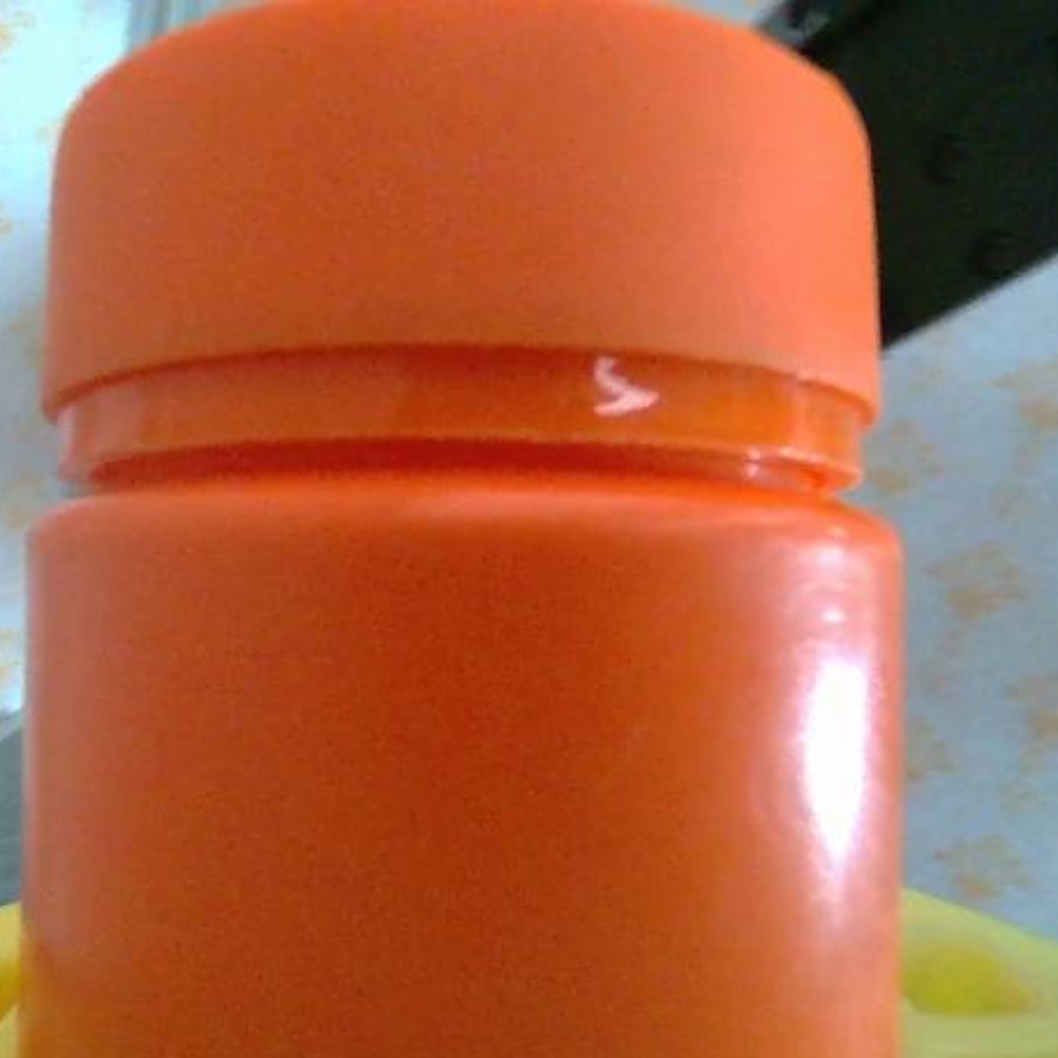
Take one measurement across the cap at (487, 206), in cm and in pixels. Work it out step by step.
Actual span ≈ 5.3 cm
Edges: (54, 205), (872, 208)
Span in the image = sqrt((872 - 54)^2 + (208 - 205)^2) = 818 px
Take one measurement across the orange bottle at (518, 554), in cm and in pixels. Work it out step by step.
Actual span ≈ 5.5 cm
Edges: (31, 554), (897, 554)
Span in the image = 897 - 31 = 866 px
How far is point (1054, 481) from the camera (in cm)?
56.0
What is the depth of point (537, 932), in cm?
4.8
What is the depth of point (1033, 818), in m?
0.594
